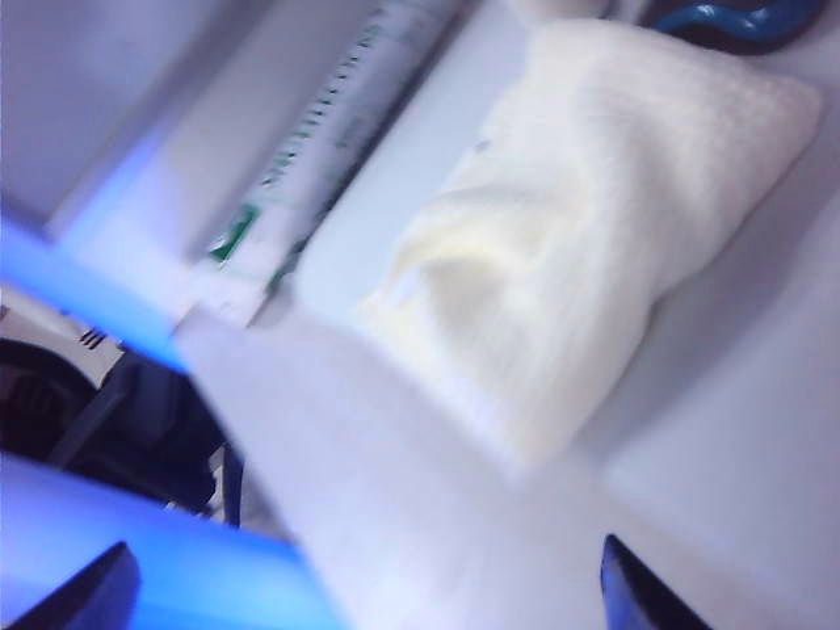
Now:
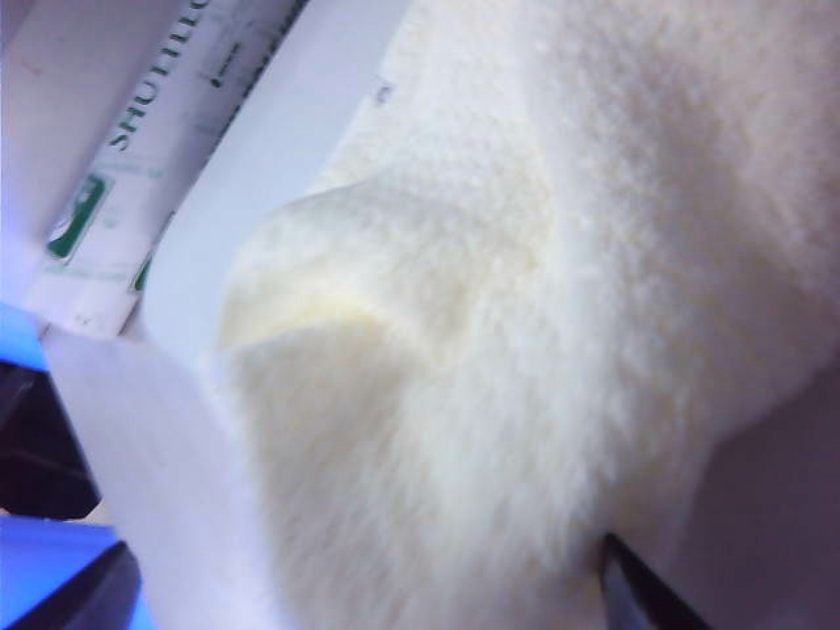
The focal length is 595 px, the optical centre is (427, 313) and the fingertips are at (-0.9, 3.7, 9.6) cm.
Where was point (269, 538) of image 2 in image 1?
[441, 342]
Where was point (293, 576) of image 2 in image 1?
[455, 357]
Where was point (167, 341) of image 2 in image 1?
[318, 304]
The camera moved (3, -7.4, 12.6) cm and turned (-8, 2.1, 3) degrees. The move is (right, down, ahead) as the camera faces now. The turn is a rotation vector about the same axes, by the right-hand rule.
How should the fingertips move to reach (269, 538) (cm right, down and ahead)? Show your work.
In image 1: (441, 342)
Lens distortion: small
With the camera's turn undone = (441, 342) rotated by (8, -2.1, -3) degrees = (418, 259)
Parallax in y = 259 - 538 = -279 px
Pixels from centre = 259 - 313 = -54 px
Depth = (focal length × move down - pixels from centre × move ahead) / parallax = (595 × (-7.4) - (-54) × 12.6) / (-279) = (-4403 - (-680.4)) / (-279) = -3722.6 / (-279) = 13.3 cm
Right of the camera = (x - centre x) × depth / focal length = (269 - 427) × 13.3 / 595 = -3.5 cm
Down from the camera = (y - centre y) × depth / focal length = (538 - 313) × 13.3 / 595 = 5.0 cm
From the fingertips = (right, down, depth) - fingertips = (-3.5, 5.0, 13.3) - (-0.9, 3.7, 9.6) = (-2.6, 1.3, 3.7) cm
If I closed now, would that point be between the fingertips? no
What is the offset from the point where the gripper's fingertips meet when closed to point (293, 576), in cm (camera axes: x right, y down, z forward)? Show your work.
In image 1: (455, 357)
Lens distortion: small
With the camera's turn undone = (455, 357) rotated by (8, -2.1, -3) degrees = (433, 273)
Parallax in y = 273 - 576 = -303 px
Pixels from centre = 273 - 313 = -40 px
Depth = (focal length × move down - pixels from centre × move ahead) / parallax = (595 × (-7.4) - (-40) × 12.6) / (-303) = (-4403 - (-504)) / (-303) = -3899 / (-303) = 12.9 cm
Right of the camera = (x - centre x) × depth / focal length = (293 - 427) × 12.9 / 595 = -2.9 cm
Down from the camera = (y - centre y) × depth / focal length = (576 - 313) × 12.9 / 595 = 5.7 cm
From the fingertips = (right, down, depth) - fingertips = (-2.9, 5.7, 12.9) - (-0.9, 3.7, 9.6) = (-2.0, 2.0, 3.3) cm
If I closed now, would that point be between the fingertips? no
